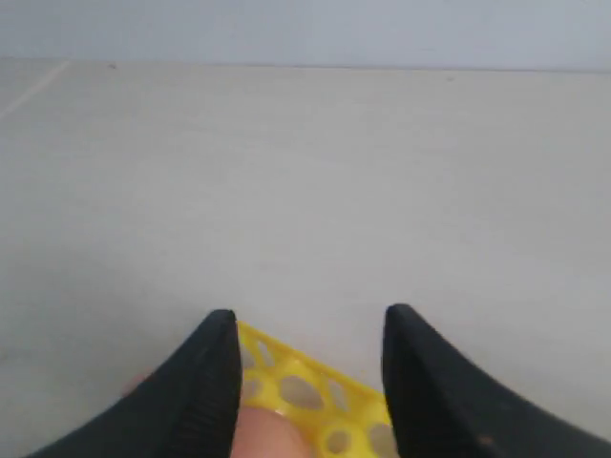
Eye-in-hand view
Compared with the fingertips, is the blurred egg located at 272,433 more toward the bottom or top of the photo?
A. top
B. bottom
B
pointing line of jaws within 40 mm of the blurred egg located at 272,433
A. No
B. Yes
A
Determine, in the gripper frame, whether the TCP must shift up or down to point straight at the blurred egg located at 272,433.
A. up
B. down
B
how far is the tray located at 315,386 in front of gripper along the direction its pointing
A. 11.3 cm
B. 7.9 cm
B
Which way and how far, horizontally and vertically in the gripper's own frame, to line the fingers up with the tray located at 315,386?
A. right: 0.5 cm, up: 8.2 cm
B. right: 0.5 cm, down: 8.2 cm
B
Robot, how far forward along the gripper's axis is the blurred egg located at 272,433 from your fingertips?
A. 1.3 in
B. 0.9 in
A
